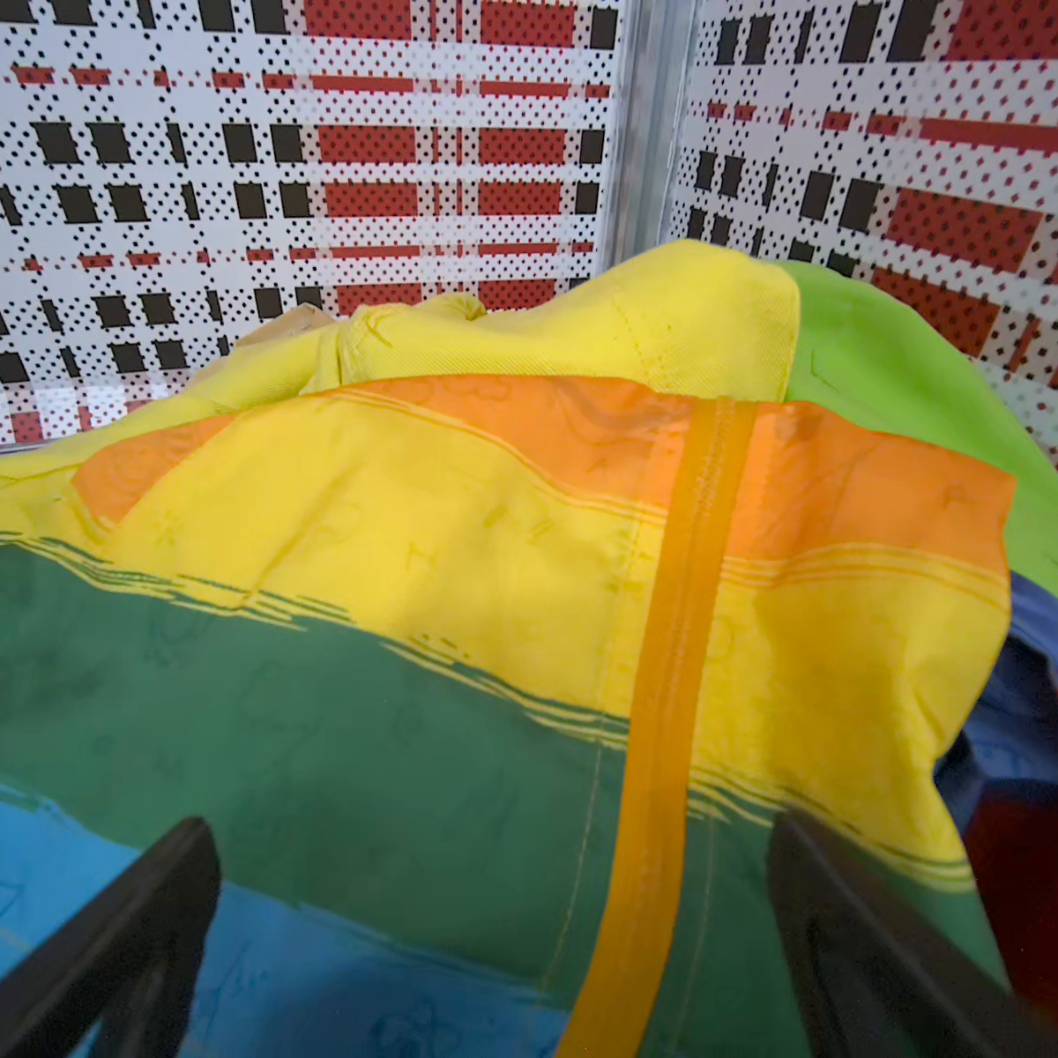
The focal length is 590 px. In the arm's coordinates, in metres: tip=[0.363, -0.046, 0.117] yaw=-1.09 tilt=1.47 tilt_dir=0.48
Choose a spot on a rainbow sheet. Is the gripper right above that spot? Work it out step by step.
Rainbow sheet: pixel (376, 733)
Going straight down, the gripper lands at: (489, 961)
Error right in the image: about -0.024 m
Error up in the image: about 0.029 m
Image right, in the arm's axes = (cos(yaw), sin(yaw)) = (cos(-1.09), sin(-1.09)) = (0.462, -0.887)
Image up, in the arm's axes = (-sin(yaw), cos(yaw)) = (0.887, 0.462)
Move = error right * image right + error up * image up = -0.024 * (0.462, -0.887) + 0.029 * (0.887, 0.462) = (0.015, 0.035) m
Target = tip + move = (0.363, -0.046) + (0.015, 0.035) = (0.378, -0.011) m
Length of the move = sqrt(0.015^2 + 0.035^2) = 0.038 m
Lined up (within 0.02 m)? 0.038 >= 0.02, so no
